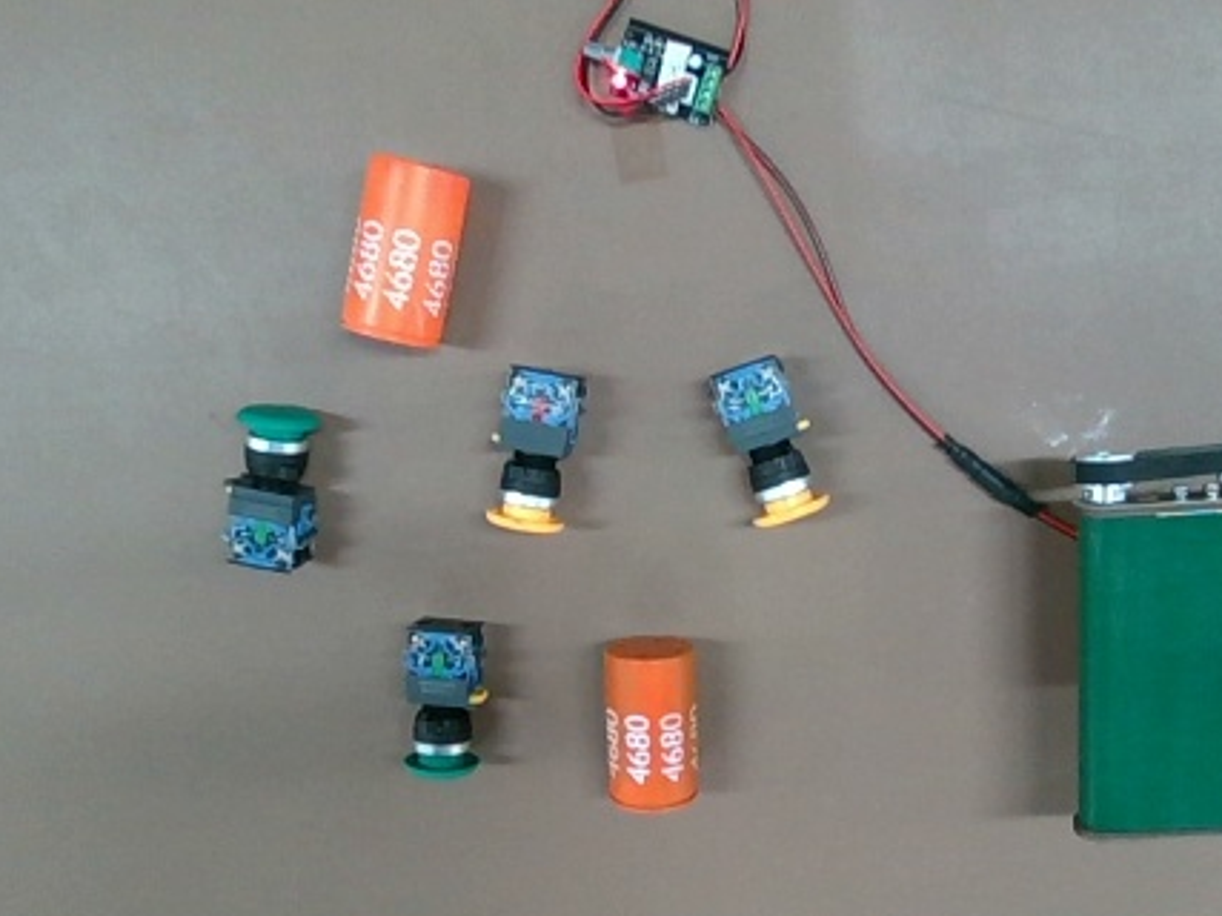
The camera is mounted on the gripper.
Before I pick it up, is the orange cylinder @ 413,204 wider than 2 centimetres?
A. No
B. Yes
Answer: B
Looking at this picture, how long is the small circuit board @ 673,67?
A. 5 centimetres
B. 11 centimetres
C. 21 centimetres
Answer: A
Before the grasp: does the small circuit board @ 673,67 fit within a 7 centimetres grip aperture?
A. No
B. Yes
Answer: B
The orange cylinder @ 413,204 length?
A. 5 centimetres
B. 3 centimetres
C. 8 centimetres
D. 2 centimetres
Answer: C
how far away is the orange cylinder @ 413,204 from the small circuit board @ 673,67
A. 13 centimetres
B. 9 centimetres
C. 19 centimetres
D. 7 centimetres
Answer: A
